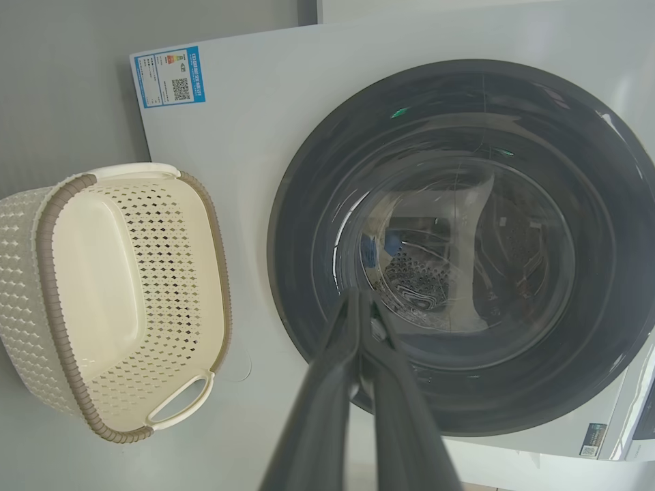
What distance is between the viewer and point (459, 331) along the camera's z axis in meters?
0.418

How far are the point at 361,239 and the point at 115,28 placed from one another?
1.183 feet

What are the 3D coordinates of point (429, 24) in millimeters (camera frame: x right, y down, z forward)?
(86, -187, 271)

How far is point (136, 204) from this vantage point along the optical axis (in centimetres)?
41.7

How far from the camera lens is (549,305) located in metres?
0.359

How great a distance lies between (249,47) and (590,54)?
1.007 feet

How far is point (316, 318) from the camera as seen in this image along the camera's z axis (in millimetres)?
436

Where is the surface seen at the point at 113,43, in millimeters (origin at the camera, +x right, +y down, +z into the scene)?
(-237, -224, 374)

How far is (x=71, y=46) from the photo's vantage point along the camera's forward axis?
1.198 ft

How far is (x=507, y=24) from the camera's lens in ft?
0.834

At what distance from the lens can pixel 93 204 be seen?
40.7cm

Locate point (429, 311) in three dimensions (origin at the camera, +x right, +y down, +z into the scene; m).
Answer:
(0.133, 0.087, 0.433)

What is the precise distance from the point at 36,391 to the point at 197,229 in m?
0.213

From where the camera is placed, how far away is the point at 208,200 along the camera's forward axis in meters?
0.407

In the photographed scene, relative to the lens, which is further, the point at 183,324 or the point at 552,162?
the point at 183,324

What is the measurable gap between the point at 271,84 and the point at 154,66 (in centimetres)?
13.8

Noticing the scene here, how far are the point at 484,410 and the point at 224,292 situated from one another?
34.6 centimetres

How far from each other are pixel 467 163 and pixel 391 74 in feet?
0.390

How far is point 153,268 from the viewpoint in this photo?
1.462 feet
